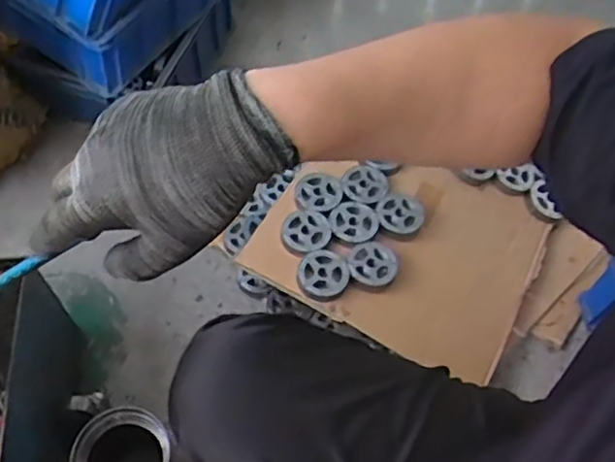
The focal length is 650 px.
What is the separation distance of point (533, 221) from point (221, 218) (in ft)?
2.997

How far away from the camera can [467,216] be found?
110.4 centimetres

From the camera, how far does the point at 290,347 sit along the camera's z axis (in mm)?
542

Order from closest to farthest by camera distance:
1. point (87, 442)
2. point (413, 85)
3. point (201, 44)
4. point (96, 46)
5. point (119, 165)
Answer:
point (119, 165) < point (413, 85) < point (87, 442) < point (96, 46) < point (201, 44)

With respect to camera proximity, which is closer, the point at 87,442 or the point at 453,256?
the point at 87,442

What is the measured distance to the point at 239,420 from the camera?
20.17 inches

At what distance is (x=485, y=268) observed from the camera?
44.22 inches

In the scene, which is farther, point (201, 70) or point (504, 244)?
point (201, 70)

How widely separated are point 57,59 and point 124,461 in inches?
27.60

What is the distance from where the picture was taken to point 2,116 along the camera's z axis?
3.996ft

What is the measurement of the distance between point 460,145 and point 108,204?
233mm

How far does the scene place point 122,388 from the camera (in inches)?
40.52

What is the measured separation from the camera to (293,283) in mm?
991

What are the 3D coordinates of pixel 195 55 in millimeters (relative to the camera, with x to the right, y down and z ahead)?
(-235, -367, 1355)

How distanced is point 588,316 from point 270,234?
0.578 metres

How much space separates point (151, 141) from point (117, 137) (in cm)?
2.2

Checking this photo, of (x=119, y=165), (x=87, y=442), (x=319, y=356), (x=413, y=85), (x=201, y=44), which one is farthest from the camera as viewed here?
(x=201, y=44)

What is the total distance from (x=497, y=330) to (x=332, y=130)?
83.5 cm

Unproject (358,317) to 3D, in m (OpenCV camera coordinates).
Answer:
(0.080, 0.136, 1.014)

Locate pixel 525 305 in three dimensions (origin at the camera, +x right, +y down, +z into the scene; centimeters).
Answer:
(37.7, 12.9, 111.9)

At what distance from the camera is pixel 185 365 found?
53.1 cm

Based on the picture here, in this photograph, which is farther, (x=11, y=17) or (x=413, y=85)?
(x=11, y=17)

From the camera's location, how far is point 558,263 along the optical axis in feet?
3.831
